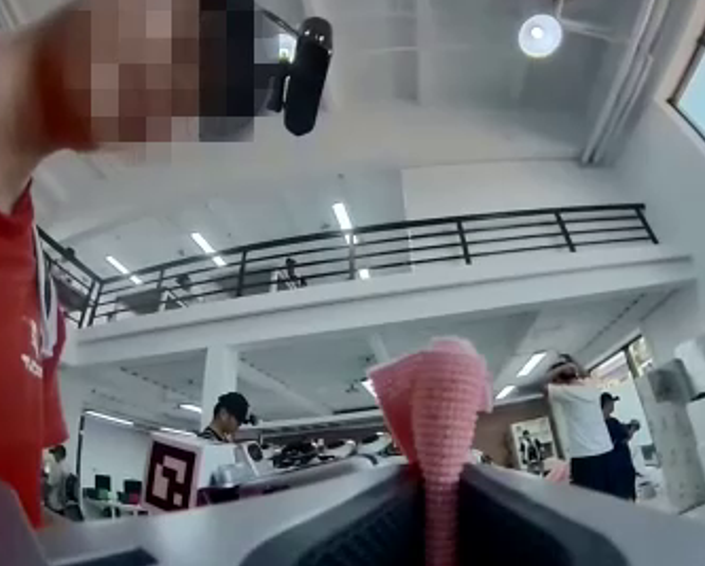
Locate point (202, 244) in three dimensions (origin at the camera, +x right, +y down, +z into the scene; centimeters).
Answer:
(-323.2, -81.6, 693.4)

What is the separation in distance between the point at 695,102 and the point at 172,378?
8.056m

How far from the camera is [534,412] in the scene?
19.719 feet

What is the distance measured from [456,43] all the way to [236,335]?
15.451 feet

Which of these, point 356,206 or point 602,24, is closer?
point 602,24

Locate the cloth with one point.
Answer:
[435,441]

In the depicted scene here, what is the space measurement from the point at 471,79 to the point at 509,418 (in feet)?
22.029

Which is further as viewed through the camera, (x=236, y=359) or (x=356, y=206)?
(x=356, y=206)

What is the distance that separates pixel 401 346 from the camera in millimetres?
4171

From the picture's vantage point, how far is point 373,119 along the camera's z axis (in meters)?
5.031

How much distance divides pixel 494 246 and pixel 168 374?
4799 millimetres

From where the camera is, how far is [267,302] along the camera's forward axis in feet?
10.614

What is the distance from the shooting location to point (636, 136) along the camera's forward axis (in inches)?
121.11

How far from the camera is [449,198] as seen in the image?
4.029 metres

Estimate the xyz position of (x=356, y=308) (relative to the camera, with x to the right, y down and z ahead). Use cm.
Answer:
(3.5, 23.9, 304.9)

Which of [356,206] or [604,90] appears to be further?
[356,206]

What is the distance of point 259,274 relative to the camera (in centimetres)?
385.8

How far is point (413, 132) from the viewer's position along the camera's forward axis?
4.750m
